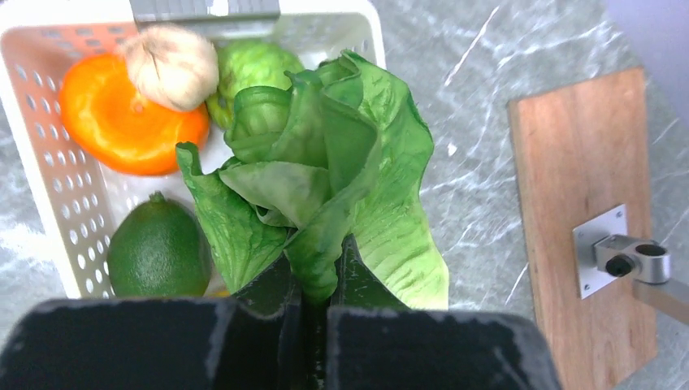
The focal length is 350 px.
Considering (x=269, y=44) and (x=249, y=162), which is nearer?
(x=249, y=162)

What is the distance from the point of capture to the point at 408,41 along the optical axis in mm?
334

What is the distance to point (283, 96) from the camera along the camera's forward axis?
0.14m

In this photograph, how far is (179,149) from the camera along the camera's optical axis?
138 mm

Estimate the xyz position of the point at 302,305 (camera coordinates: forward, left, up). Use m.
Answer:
(0.081, 0.009, -0.025)

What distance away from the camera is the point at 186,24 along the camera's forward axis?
0.665 ft

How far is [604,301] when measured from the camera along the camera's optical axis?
0.47 metres

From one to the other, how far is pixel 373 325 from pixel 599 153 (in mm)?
515

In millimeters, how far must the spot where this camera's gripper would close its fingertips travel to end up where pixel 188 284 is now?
129

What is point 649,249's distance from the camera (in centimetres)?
40.3

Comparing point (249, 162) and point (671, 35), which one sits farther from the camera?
point (671, 35)

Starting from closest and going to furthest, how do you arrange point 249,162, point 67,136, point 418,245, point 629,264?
point 249,162
point 418,245
point 67,136
point 629,264

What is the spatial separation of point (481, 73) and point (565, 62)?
0.13 meters

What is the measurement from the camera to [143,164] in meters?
0.22

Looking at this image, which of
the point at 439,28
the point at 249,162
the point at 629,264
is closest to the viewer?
the point at 249,162

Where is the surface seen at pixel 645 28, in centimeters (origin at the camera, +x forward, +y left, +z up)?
(43.3, -37.6, 21.1)

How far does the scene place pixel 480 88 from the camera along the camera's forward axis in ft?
1.22

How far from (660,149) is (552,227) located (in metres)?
0.24

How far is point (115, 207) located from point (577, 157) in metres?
0.48

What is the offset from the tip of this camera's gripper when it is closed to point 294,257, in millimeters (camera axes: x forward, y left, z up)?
(-49, 8, 0)

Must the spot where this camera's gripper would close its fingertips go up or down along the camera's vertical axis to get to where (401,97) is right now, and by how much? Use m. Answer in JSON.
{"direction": "up", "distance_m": 0.054}

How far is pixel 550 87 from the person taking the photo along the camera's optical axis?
40.7cm

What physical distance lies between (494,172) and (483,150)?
0.03 meters

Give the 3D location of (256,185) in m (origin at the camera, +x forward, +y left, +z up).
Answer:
(0.115, 0.029, 0.004)

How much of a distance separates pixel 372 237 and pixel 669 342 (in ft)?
2.34

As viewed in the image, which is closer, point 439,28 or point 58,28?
point 58,28

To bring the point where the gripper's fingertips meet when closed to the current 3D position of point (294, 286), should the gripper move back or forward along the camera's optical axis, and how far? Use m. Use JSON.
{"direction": "back", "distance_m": 0.063}
